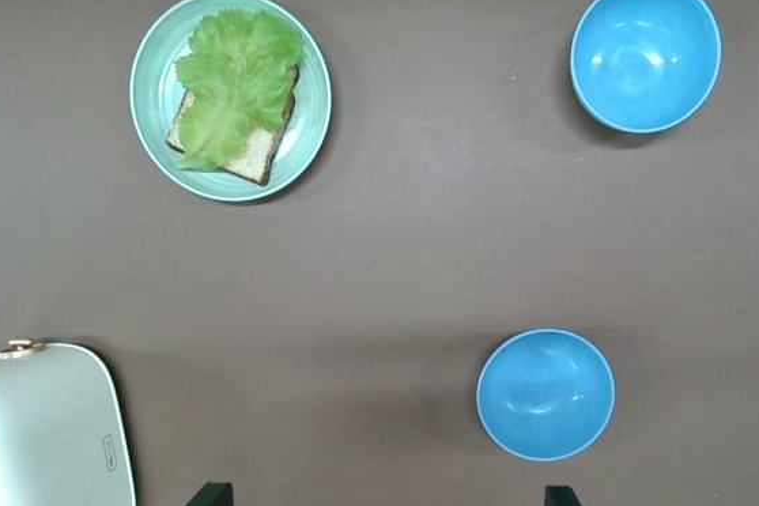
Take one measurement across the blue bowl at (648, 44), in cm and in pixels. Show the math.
Actual size: about 13.0 cm
Edge pixels: (571, 55), (720, 55)
Apparent size = 720 - 571 = 149 px
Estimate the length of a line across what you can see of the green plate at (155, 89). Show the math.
Actual size: about 20.0 cm
Edge pixels: (156, 22), (304, 170)
Apparent size = sqrt((304 - 156)^2 + (170 - 22)^2) = 209 px
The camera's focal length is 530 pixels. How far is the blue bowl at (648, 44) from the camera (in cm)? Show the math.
Distance = focal length * actual size / apparent size = 530 * 13.0 / 149 = 46.2 cm
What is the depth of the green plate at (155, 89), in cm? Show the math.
Distance = focal length * actual size / apparent size = 530 * 20.0 / 209 = 50.7 cm
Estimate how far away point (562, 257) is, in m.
0.55
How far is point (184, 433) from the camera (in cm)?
58.2
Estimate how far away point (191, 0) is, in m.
0.50
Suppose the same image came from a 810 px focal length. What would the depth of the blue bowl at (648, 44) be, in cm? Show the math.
Distance = focal length * actual size / apparent size = 810 * 13.0 / 149 = 70.7 cm
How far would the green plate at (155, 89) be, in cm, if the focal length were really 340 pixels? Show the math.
Distance = focal length * actual size / apparent size = 340 * 20.0 / 209 = 32.5 cm
